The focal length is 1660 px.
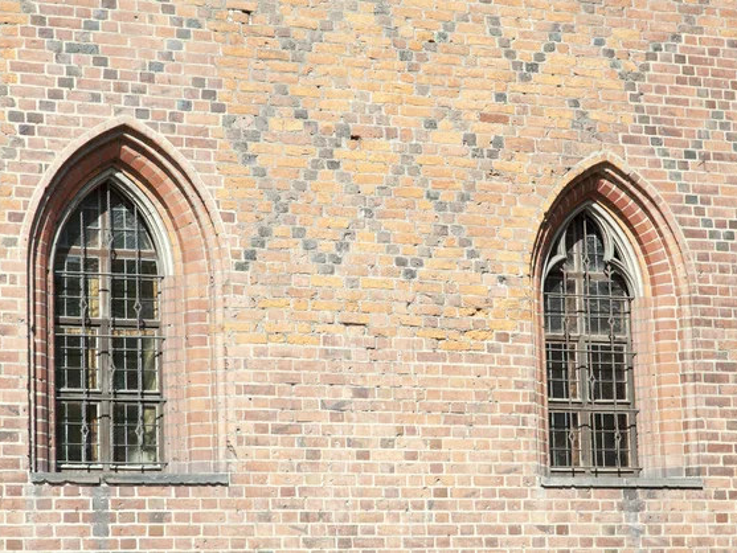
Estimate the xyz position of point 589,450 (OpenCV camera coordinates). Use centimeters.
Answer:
(181, 143, 1358)

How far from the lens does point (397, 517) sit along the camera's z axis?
12.4m

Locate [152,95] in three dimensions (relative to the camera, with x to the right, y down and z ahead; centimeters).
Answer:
(-160, -134, 1228)

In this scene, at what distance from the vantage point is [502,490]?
1281cm

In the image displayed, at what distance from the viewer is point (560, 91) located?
44.6ft

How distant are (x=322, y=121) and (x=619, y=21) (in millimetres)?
2898

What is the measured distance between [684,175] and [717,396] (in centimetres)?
187

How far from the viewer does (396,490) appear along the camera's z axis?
12462 mm

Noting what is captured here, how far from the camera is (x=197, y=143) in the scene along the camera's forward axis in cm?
1236

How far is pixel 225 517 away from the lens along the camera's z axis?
1194cm

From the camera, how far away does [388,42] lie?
1306cm

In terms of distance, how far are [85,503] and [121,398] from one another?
37.2 inches

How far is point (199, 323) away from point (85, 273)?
0.91m

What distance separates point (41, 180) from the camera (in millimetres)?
11846

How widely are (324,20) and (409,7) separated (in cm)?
76

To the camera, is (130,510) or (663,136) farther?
(663,136)

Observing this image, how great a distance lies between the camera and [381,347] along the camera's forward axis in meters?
12.6

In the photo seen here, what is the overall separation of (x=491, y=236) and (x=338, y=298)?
4.73 ft

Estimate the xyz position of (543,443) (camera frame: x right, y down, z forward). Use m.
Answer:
(1.39, 1.33, 13.17)
